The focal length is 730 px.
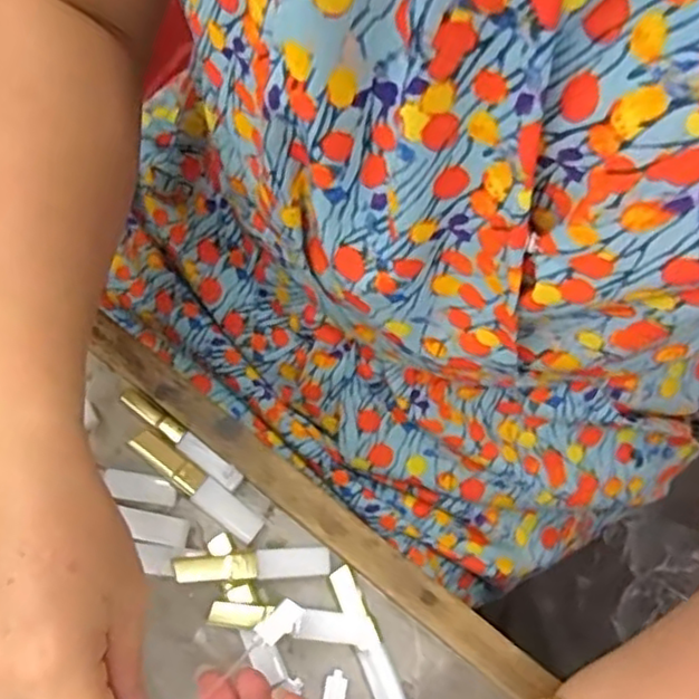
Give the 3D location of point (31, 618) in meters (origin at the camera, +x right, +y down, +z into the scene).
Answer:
(-0.101, 0.086, 0.213)

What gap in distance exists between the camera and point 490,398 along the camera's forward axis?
40.5 centimetres

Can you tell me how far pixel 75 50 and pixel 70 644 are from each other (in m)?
0.228

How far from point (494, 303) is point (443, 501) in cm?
18.1

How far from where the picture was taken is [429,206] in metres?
0.256

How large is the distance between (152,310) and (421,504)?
20.4cm

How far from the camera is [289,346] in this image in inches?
16.64

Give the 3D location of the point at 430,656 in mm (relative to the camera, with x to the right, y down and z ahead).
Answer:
(40, 152, 343)

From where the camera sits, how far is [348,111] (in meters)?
0.255

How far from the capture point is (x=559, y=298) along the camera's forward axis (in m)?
0.260

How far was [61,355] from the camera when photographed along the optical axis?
25.7 cm

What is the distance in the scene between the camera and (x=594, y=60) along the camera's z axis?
0.215 m

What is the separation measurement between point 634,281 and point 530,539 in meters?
0.248

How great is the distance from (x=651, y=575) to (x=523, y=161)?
43.4cm

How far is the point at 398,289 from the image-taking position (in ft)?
0.942

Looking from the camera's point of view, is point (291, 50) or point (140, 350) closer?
point (291, 50)

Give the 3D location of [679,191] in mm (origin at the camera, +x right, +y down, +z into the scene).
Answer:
(90, -41, 218)

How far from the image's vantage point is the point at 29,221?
274 millimetres

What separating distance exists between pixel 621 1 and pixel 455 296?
113 mm
